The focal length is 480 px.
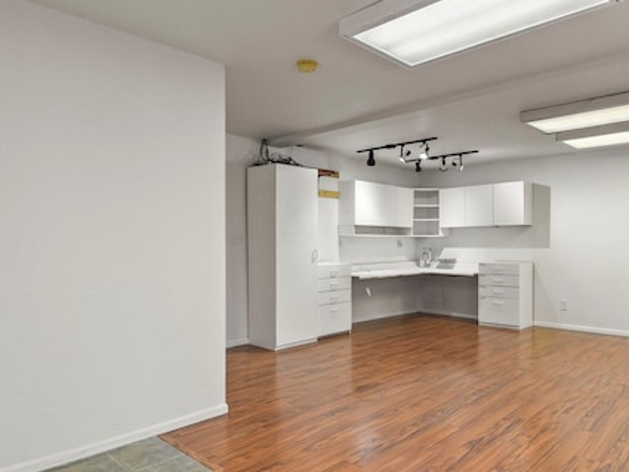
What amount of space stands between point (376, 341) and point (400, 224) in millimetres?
2241

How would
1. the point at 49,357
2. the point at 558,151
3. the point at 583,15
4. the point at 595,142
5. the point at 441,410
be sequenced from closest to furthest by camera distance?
the point at 583,15 → the point at 49,357 → the point at 441,410 → the point at 595,142 → the point at 558,151

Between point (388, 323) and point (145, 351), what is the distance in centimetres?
454

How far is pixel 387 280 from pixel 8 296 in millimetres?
5625

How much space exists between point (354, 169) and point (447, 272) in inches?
82.8

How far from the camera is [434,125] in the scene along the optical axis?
490 cm

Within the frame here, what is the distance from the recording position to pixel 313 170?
19.0 ft

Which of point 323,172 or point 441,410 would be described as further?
point 323,172

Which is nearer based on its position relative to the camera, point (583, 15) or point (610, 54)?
point (583, 15)

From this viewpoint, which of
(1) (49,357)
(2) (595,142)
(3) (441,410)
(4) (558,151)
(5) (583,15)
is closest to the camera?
(5) (583,15)

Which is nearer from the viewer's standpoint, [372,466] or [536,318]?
[372,466]

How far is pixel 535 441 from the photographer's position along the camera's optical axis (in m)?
2.80

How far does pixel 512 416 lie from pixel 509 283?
3.51 m

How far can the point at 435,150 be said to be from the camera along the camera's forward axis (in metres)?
6.23

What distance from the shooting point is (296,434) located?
3.07 meters

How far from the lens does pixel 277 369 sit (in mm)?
4636

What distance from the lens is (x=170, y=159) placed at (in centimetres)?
329

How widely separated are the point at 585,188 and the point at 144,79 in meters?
5.65

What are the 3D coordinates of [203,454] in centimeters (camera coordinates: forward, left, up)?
(284, 63, -128)

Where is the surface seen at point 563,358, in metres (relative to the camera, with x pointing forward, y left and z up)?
(4.74, -2.63, -1.30)

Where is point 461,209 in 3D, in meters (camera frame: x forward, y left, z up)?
(7.20, -2.29, 0.41)

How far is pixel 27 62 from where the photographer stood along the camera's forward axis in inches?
109

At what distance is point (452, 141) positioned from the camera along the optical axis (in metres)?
5.69
